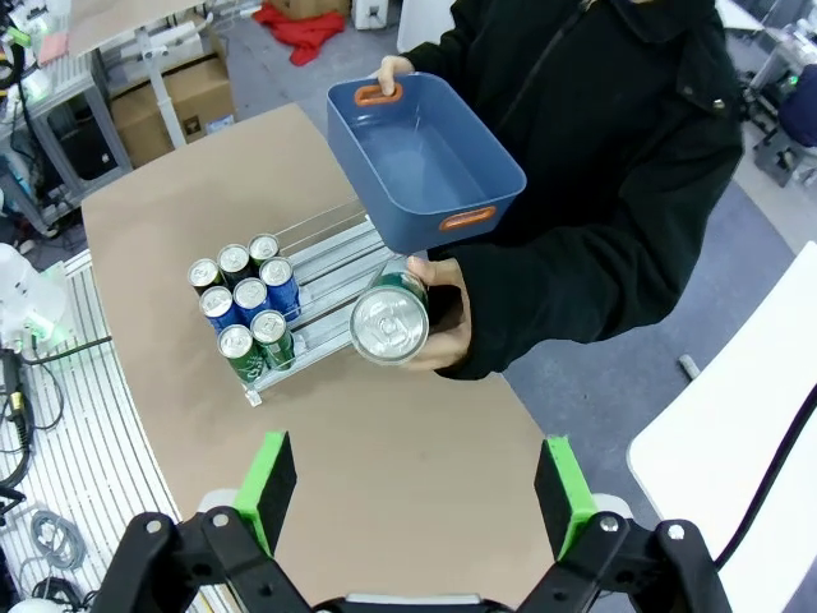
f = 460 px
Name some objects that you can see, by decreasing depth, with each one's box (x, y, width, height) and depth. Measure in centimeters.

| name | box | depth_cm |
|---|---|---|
| red cloth | [253, 5, 92, 61] | 247.9 |
| cardboard box | [111, 54, 125, 113] | 175.5 |
| white wire rack | [0, 250, 232, 363] | 76.3 |
| black soda can | [217, 244, 38, 46] | 70.3 |
| black soda can | [188, 258, 35, 38] | 68.5 |
| blue soda can | [259, 257, 41, 65] | 68.4 |
| blue soda can | [234, 278, 38, 49] | 66.2 |
| blue soda can | [199, 286, 42, 47] | 64.8 |

